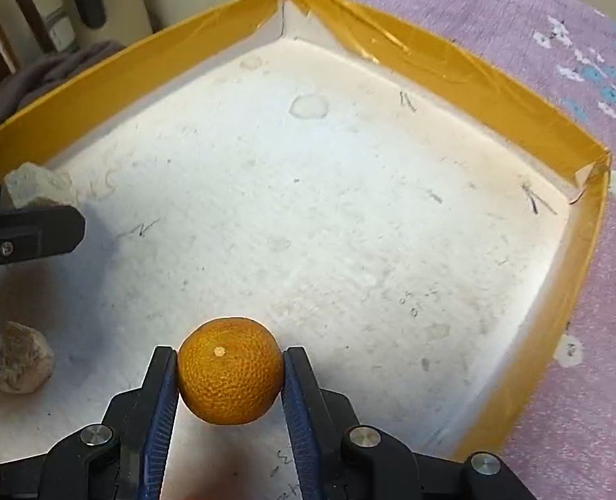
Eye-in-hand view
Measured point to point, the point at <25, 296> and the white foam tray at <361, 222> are 6 inches apart.
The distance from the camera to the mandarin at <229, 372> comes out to 4 inches.
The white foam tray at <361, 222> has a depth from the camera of 7 inches.
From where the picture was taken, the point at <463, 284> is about 6 inches away.
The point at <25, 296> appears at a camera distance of 6 inches.
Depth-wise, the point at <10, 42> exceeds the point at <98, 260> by 42 inches.
